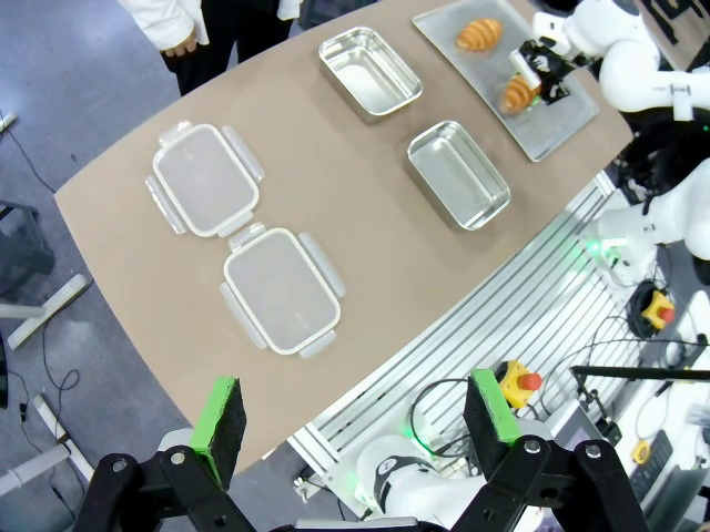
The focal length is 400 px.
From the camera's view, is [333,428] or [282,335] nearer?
[282,335]

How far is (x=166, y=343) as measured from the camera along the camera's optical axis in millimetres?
600

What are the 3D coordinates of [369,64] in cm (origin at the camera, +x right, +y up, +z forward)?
(3.0, 40.7, 71.9)

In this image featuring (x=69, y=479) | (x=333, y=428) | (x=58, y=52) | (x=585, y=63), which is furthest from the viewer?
(x=58, y=52)

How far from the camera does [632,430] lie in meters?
0.84

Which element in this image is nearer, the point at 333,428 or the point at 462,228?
the point at 462,228

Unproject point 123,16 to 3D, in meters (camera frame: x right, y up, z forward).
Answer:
(-1.216, 1.348, 1.556)

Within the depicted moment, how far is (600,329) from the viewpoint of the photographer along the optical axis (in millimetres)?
906

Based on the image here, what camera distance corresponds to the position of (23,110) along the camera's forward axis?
1404 mm

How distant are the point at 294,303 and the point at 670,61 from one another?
1794 mm

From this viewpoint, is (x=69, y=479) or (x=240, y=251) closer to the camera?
(x=240, y=251)

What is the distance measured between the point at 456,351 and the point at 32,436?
1760 mm

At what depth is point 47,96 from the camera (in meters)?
1.44

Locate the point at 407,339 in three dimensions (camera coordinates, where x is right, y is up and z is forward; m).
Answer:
(0.089, -0.113, 0.662)

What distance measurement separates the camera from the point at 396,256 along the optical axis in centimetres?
68.0

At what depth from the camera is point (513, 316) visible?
2.823ft

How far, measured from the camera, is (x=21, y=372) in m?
1.27

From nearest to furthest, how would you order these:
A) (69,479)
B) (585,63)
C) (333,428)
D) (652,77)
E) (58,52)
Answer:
(652,77), (585,63), (333,428), (69,479), (58,52)

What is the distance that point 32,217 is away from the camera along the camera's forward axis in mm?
1322

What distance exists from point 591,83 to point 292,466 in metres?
1.61

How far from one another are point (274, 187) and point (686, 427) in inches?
53.22

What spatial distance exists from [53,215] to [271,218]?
1399mm

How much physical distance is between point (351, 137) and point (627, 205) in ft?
2.71
